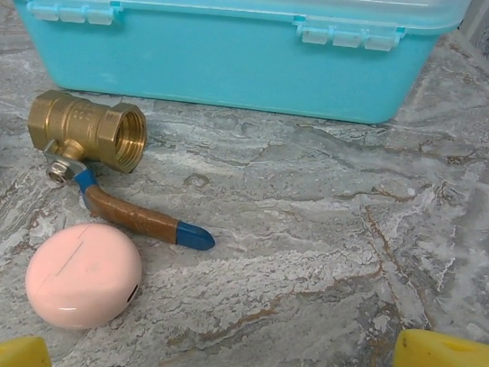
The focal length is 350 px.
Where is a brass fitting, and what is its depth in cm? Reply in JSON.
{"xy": [87, 130], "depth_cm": 18.6}
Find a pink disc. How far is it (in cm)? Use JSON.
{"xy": [84, 274], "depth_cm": 14.8}
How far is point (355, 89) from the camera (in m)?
0.212
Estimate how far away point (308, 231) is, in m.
0.184
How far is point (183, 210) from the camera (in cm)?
19.2
